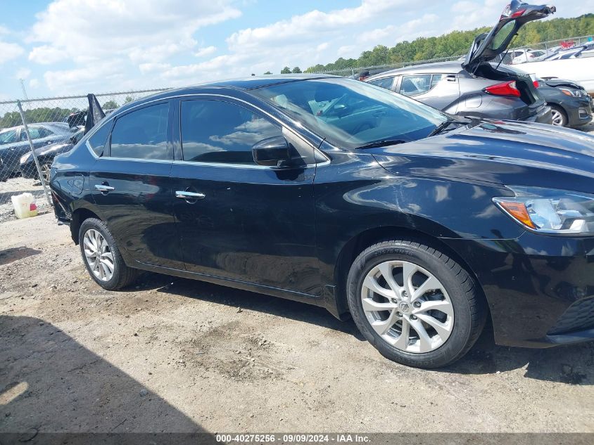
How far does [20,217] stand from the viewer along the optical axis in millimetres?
9629

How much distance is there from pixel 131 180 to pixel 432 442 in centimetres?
307

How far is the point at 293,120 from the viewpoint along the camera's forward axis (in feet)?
11.3

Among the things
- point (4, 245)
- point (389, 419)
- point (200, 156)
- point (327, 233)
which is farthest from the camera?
point (4, 245)

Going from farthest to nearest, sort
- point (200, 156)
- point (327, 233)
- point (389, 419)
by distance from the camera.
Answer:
point (200, 156)
point (327, 233)
point (389, 419)

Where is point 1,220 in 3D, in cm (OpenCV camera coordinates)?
(-547, -4, 973)

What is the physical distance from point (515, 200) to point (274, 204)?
1.47 meters

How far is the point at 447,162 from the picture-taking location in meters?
2.85

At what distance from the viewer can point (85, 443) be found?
9.28 ft

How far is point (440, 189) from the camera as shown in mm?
2782

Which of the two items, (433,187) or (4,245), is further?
(4,245)

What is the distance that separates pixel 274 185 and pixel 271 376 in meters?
1.20

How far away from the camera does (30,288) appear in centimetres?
554

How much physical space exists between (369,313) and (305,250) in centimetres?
56

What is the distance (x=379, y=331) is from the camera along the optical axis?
316 centimetres

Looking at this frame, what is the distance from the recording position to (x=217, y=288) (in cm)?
483

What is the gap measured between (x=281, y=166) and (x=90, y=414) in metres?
1.88

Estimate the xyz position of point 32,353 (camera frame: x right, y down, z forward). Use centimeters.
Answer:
(-203, 100, 403)

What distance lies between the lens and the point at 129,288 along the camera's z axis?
514 cm

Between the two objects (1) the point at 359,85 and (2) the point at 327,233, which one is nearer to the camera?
(2) the point at 327,233

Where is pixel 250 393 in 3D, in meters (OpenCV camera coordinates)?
(-0.28, 1.01, 3.09)

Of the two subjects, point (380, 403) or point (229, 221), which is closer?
point (380, 403)

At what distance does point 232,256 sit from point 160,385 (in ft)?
3.27
